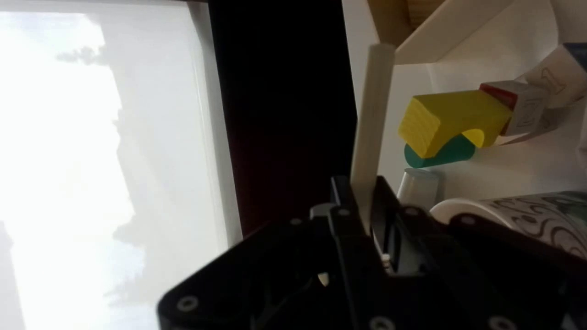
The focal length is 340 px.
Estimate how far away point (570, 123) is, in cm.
24.5
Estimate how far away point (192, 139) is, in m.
1.114
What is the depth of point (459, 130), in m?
0.211
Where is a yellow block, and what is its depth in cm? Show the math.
Location: (445, 115)
Endpoints: (399, 129), (508, 118)
Size in pixels = sqrt((508 - 399)**2 + (129 - 118)**2) = 110 px
Physical size ~ 7.0 cm
Depth = focal length * physical size / size in pixels = 340 * 7.0 / 110 = 21.6 cm
